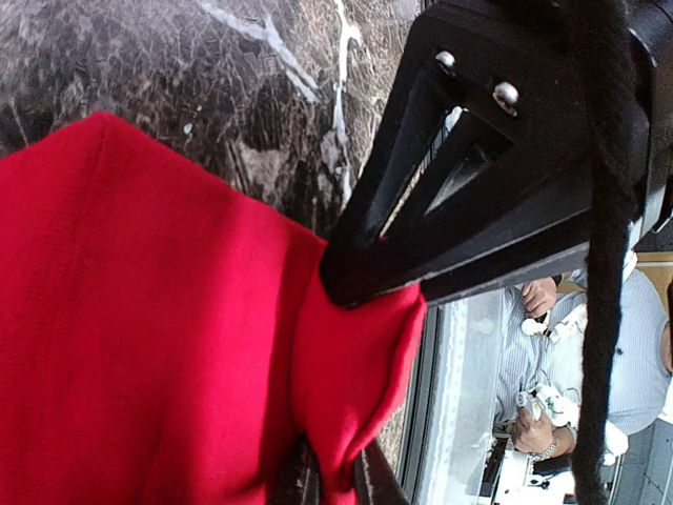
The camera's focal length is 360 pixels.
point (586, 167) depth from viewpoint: 48 mm
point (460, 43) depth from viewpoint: 70 mm
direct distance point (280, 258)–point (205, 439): 43 mm
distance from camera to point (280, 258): 83 mm
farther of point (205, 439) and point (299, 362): Point (299, 362)
